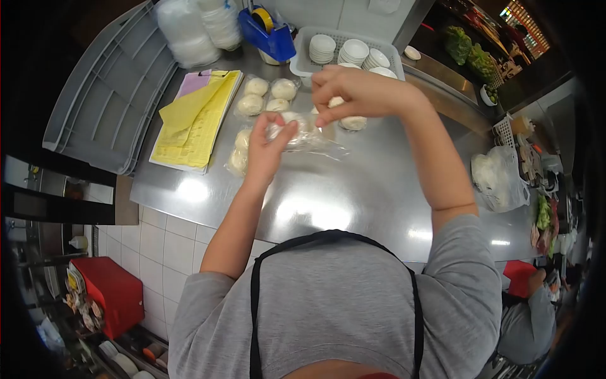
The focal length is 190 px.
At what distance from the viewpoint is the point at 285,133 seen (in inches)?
10.84

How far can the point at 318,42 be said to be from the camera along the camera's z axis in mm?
440

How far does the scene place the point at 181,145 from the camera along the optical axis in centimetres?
45.8

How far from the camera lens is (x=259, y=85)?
45.3cm

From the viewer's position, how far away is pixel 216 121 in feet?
1.510

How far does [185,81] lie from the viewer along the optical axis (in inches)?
18.87

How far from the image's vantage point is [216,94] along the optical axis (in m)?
0.486

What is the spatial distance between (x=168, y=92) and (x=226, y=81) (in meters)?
0.256

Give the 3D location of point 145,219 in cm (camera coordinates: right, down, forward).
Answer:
(-136.5, 23.6, 126.6)

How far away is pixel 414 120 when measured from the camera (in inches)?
6.80

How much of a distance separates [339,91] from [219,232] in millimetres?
277

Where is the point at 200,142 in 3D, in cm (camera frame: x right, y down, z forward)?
(-27.3, -13.2, 45.6)

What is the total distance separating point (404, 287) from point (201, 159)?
19.74 inches

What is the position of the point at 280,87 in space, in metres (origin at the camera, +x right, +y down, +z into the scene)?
(-0.059, -0.274, 0.451)

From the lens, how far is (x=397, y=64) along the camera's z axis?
436 millimetres
